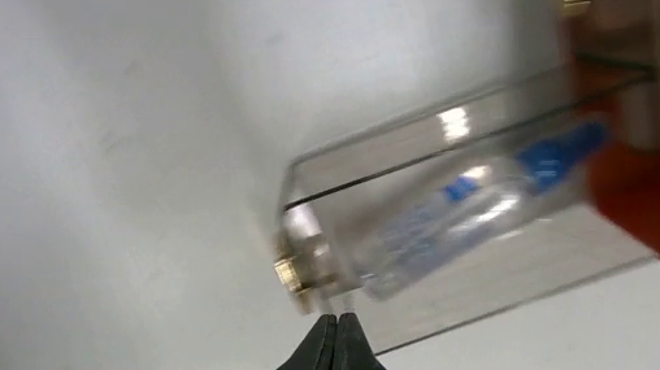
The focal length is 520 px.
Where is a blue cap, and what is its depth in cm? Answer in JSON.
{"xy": [550, 160], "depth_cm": 24.7}
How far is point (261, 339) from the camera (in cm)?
28.5
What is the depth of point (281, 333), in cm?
28.4
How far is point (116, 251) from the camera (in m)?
0.253
